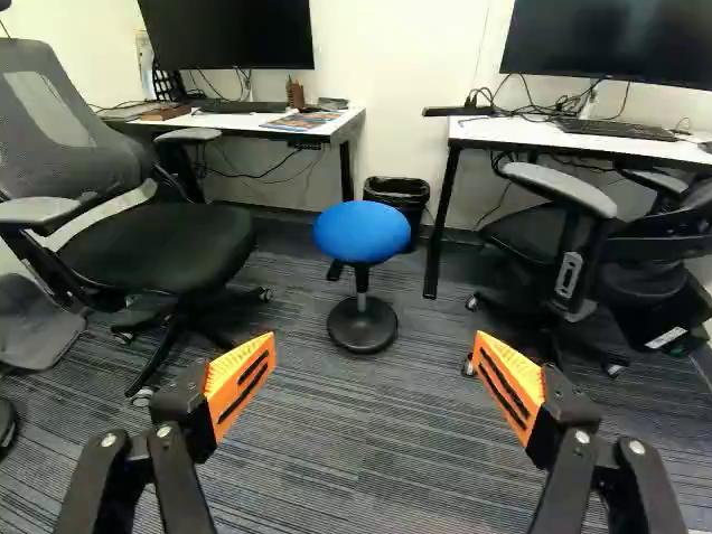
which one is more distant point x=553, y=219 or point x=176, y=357 point x=176, y=357
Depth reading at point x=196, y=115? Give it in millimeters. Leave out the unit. 1347
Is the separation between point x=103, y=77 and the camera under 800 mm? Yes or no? no
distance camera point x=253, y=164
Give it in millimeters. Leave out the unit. 1882
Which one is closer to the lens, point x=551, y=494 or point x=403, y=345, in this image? point x=551, y=494
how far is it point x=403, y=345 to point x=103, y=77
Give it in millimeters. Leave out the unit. 1930
